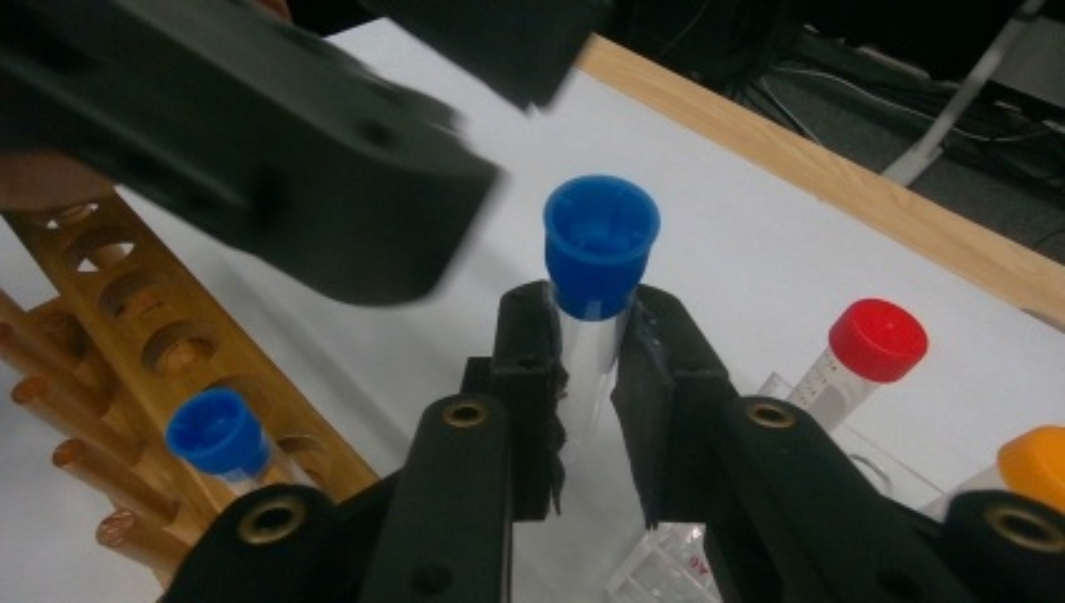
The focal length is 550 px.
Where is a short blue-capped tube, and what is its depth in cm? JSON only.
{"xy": [601, 212], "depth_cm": 6.7}
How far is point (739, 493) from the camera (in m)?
0.062
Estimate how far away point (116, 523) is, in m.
0.148
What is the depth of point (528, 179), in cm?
36.9
